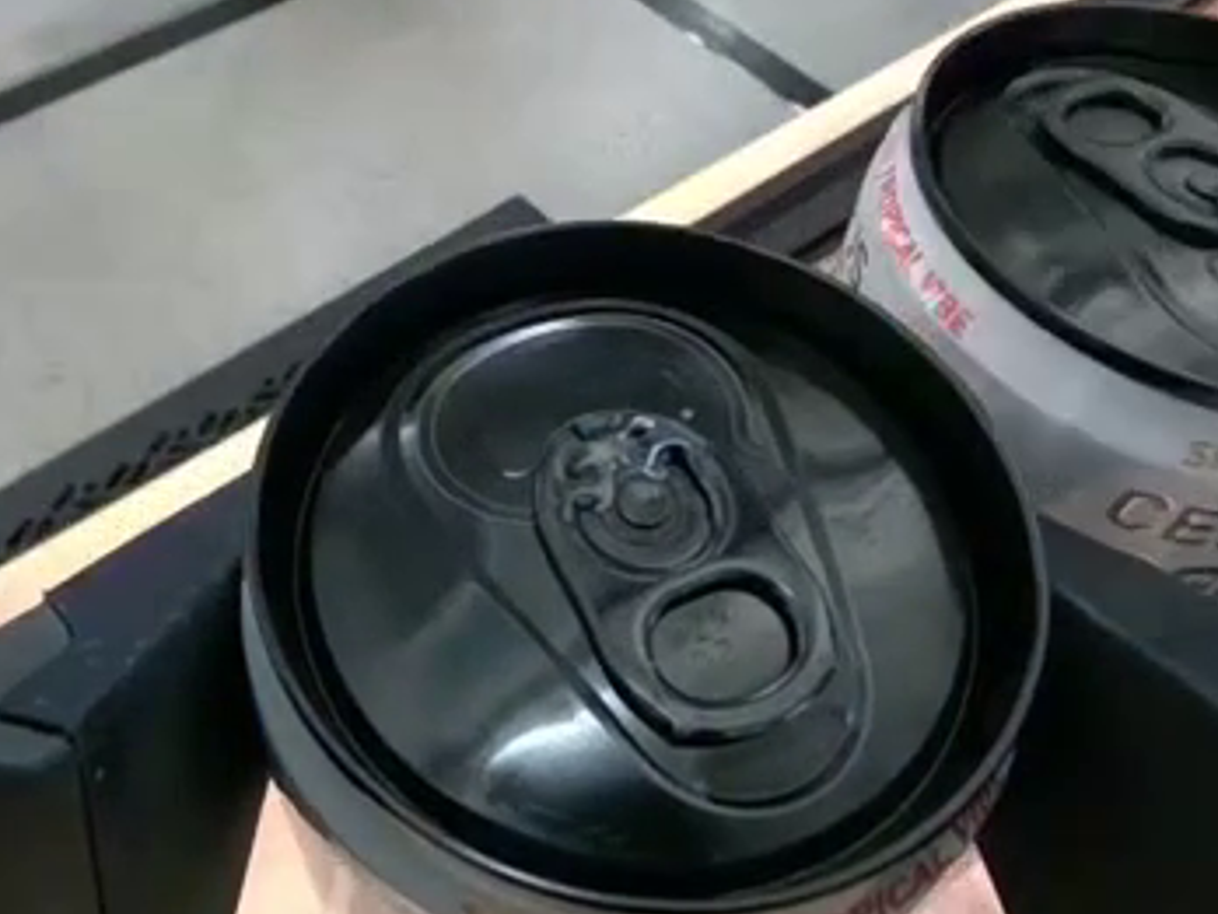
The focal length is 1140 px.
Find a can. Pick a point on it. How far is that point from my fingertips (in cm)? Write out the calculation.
Where the fingertips would meet: at (606, 524), depth ≈ 11.0 cm
Can: at (642, 600), depth ≈ 7.9 cm
Forward = object depth − fingertip depth = 7.9 − 11.0 = -3.1 cm
Right of the fingertips ≈ 0.0 cm
Down from the fingertips ≈ 0.0 cm
Total distance = √(forward² + right² + down²) = √((-3.1)² + 0.0² + 0.0²) = 3.1 cm
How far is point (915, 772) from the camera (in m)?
0.07
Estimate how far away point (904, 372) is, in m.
0.09
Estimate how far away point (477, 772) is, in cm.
7.4
